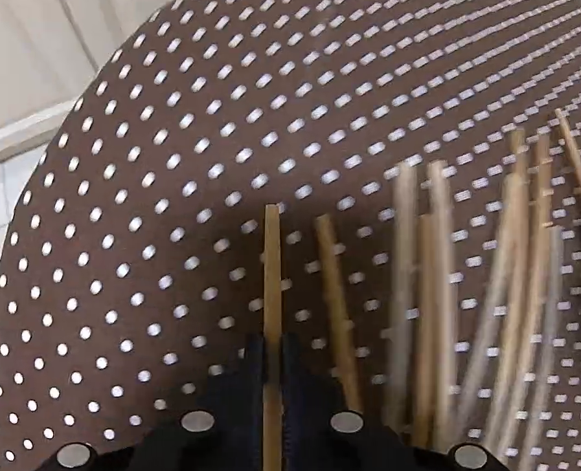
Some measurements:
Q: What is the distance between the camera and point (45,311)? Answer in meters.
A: approximately 0.124 meters
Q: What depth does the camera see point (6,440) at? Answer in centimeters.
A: approximately 11.1 centimeters
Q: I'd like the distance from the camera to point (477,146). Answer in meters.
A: approximately 0.159 meters
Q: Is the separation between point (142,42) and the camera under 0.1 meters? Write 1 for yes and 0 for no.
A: 0
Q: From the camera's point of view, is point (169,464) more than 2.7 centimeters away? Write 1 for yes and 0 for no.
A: 1
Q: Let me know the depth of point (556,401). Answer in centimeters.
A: approximately 14.2 centimeters
